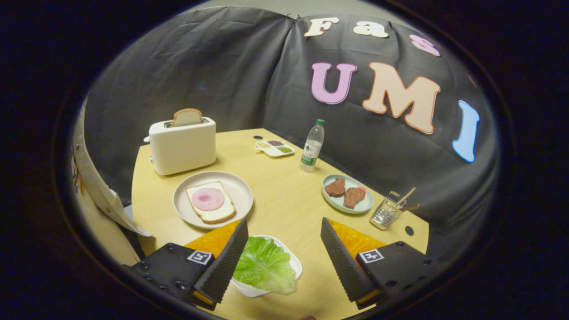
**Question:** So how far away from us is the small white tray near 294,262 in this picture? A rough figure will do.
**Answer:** 23 cm

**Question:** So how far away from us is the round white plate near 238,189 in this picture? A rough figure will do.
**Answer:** 38 cm

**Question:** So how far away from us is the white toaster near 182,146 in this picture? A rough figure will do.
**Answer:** 34 cm

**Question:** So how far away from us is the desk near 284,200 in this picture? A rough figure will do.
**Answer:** 41 cm

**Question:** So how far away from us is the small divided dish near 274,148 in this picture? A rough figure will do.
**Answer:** 67 cm

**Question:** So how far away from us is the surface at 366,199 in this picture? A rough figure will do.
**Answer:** 45 cm

